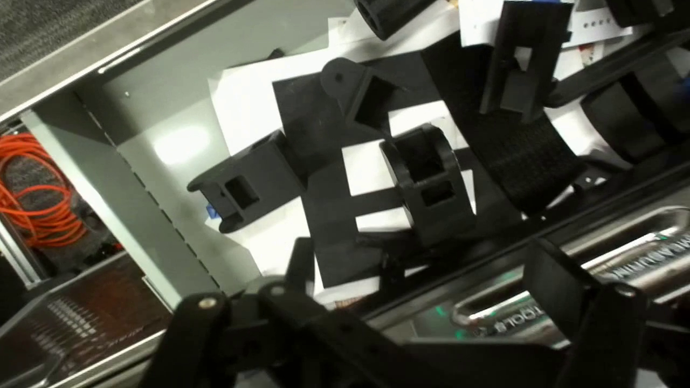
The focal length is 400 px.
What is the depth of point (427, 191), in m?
0.298
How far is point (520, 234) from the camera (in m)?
0.313
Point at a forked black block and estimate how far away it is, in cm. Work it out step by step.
Pixel: (269, 177)
Edge pixels: (212, 206), (289, 162)
Span in the image = √((289 − 212)² + (206 − 162)²) = 89 px
True span ≈ 6.6 cm
Depth = focal length × true span ÷ span in the image = 400 × 6.6 ÷ 89 = 29.7 cm
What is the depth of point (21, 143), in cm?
96.5
